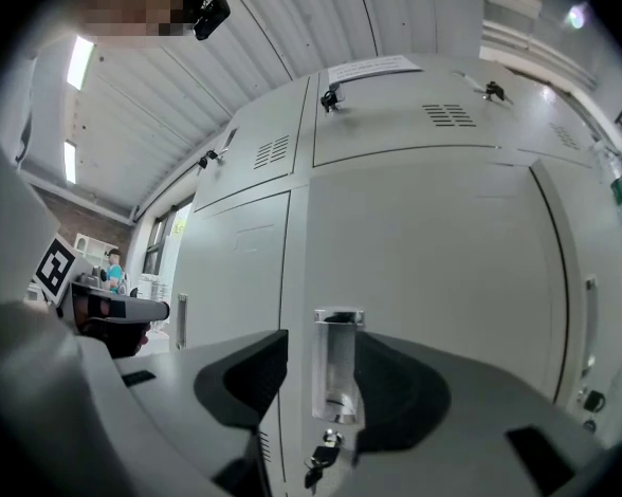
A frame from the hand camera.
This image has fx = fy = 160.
The 3D distance between the point at column 311, row 189 and the recessed handle at column 337, row 366 comes to 8 inches.
The 3D distance between the point at column 381, row 244 and the point at column 251, row 168 comes to 10 inches.
The 3D distance between the point at column 273, row 118 and the point at column 245, row 168 comes to 6 inches.
The 3D distance between the point at column 321, row 162 and the point at column 350, row 345 comes to 8 inches.
The recessed handle at column 337, row 366 appears at a camera distance of 5 inches.
